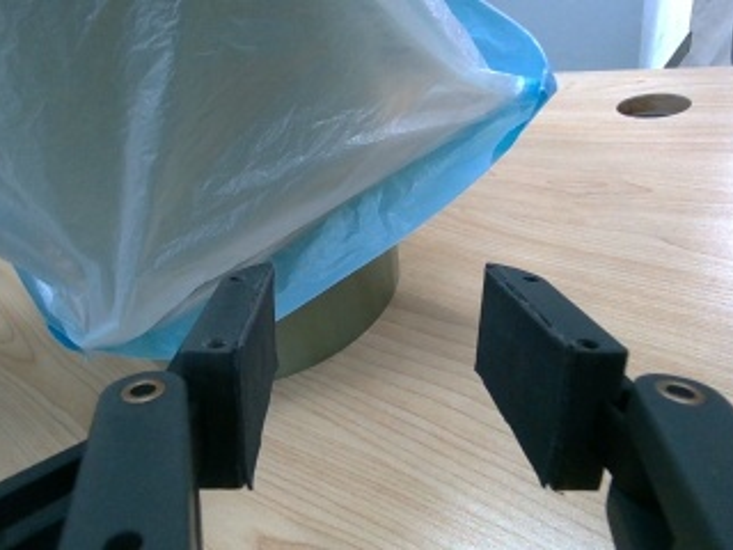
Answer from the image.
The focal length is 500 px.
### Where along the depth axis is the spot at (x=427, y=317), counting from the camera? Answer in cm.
From the viewpoint of this photo, the spot at (x=427, y=317) is 26.1 cm away.

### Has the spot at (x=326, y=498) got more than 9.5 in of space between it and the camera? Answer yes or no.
no

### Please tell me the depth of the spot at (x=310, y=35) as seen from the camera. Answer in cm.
In camera coordinates, the spot at (x=310, y=35) has a depth of 15.2 cm.

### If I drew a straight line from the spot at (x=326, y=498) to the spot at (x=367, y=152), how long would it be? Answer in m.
The straight-line distance between the spot at (x=326, y=498) and the spot at (x=367, y=152) is 0.131 m.

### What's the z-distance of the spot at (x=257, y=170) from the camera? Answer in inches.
Looking through the camera, the spot at (x=257, y=170) is about 6.6 in away.

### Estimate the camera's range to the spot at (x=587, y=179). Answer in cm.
The z-distance from the camera to the spot at (x=587, y=179) is 33.4 cm.

